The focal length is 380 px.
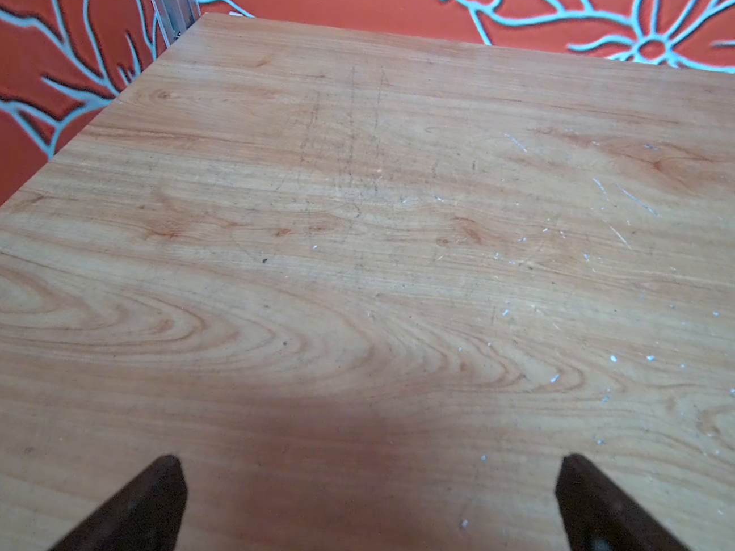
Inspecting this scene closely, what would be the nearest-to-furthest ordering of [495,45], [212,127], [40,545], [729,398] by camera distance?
[40,545] → [729,398] → [212,127] → [495,45]

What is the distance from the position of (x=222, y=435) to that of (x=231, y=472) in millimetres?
15

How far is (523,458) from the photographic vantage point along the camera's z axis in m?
0.16

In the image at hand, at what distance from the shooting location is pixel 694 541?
0.486 feet

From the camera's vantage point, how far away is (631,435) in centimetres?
16.9

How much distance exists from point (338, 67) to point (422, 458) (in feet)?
1.05

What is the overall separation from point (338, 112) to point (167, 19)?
0.25 metres

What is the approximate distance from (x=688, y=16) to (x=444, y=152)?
11.84 inches

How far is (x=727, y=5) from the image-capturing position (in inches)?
13.62

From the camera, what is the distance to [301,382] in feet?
0.59

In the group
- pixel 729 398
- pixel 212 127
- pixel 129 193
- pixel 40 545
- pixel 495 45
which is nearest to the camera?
pixel 40 545

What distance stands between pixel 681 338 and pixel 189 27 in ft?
1.63

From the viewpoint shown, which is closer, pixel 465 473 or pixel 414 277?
pixel 465 473

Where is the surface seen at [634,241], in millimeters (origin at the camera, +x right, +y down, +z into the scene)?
(165, -20, 234)

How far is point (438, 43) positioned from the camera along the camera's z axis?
384 mm

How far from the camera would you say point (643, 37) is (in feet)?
1.22

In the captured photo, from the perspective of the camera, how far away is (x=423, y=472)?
0.16 metres

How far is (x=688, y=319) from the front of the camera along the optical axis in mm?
203

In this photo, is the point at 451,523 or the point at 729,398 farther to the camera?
the point at 729,398

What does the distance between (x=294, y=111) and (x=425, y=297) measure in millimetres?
195

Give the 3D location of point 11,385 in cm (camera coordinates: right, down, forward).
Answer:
(-16.4, 4.7, 17.9)

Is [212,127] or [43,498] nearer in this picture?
[43,498]

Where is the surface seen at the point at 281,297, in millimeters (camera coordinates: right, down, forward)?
(-46, 10, 208)
